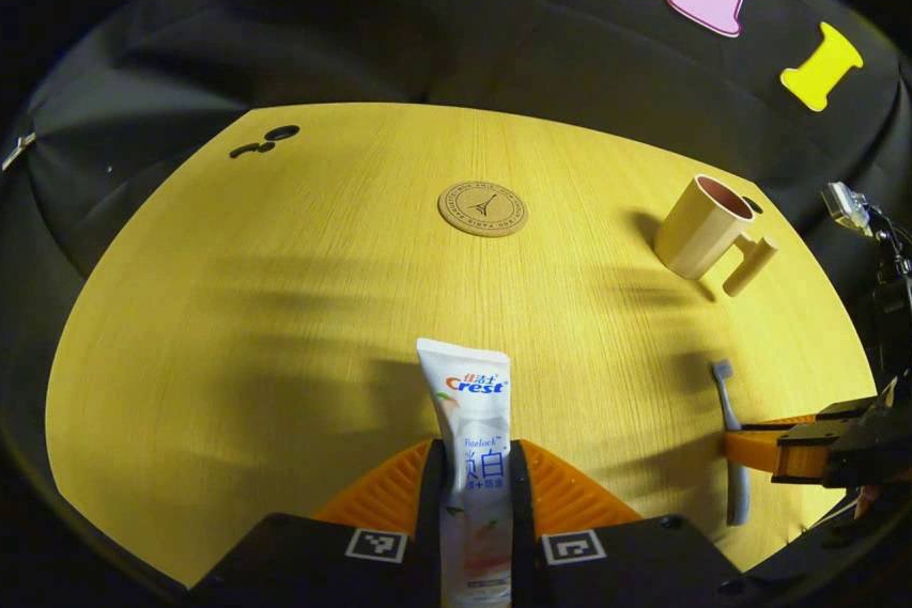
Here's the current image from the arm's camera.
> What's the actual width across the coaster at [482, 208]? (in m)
0.093 meters.
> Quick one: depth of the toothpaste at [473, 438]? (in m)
0.119 meters.
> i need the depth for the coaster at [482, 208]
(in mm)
338 millimeters.
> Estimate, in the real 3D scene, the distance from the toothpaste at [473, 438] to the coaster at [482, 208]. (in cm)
27.2 centimeters.
